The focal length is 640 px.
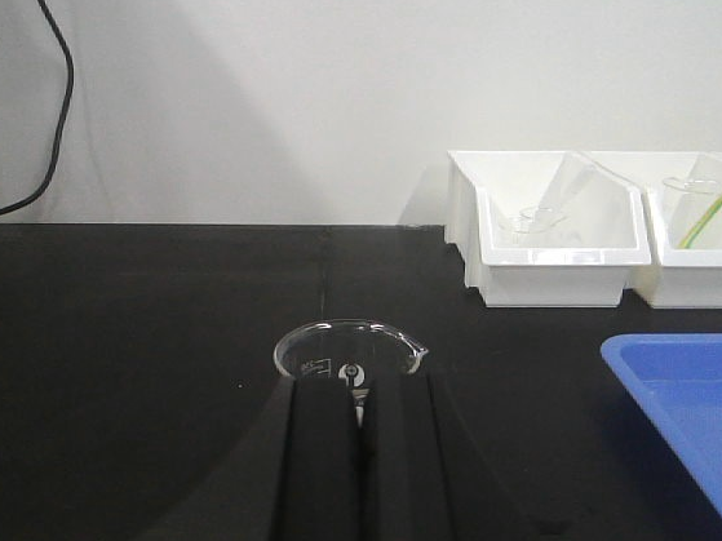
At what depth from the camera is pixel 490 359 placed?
1.722ft

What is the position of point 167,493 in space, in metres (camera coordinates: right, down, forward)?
(-0.113, 0.130, 0.377)

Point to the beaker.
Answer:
(344, 358)

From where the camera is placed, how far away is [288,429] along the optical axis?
0.092 meters

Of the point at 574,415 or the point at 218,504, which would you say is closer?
the point at 218,504

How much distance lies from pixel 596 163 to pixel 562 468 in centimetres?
41.3

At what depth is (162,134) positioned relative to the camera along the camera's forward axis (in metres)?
0.806

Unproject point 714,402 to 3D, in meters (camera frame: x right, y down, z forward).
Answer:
(0.256, 0.095, 0.467)

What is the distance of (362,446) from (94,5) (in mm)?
798

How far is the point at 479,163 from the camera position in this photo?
0.767m

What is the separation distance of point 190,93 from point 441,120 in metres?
0.315

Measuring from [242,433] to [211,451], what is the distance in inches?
1.00

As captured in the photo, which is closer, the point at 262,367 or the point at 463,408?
the point at 463,408

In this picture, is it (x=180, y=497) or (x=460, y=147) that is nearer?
(x=180, y=497)

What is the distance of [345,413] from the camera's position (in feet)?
0.325

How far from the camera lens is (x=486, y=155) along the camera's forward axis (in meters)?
0.764

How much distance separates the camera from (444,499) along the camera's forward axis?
78 millimetres

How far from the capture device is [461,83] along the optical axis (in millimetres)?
793
